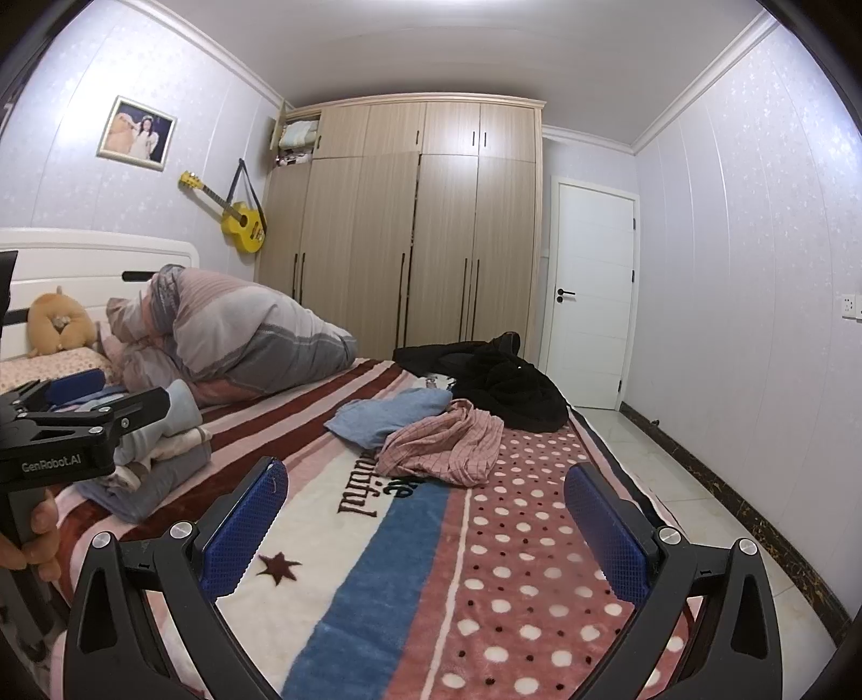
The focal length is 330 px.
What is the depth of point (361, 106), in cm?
200.6
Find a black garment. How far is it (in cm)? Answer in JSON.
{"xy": [500, 382], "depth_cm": 86.2}
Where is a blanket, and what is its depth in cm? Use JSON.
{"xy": [376, 565], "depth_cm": 31.5}
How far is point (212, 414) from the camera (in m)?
0.716
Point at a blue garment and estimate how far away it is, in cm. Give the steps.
Position in the image: (388, 414)
Endpoints: (340, 437), (432, 387)
Span in pixels = √((432 - 340)² + (437 - 387)²) = 105 px
Real span ≈ 21.4 cm
Depth = focal length · real span / span in pixels = 330 · 21.4 / 105 = 67.3 cm
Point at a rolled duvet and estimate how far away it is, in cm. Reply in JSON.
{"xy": [236, 334], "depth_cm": 72.5}
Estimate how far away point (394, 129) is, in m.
2.017
